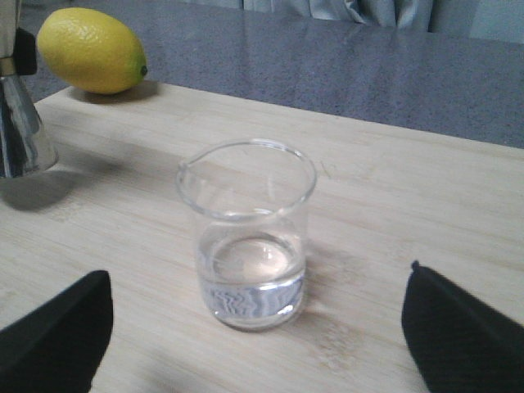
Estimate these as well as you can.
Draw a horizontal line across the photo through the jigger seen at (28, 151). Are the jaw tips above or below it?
below
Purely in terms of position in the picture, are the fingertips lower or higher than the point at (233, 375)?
higher
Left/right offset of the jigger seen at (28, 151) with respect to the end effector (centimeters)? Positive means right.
-12.2
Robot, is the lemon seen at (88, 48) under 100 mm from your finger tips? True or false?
false
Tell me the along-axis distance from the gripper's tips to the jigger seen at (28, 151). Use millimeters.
106
